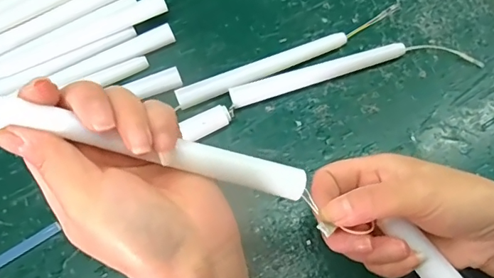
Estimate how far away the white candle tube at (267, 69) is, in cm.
38.3
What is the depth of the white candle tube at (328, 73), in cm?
38.1
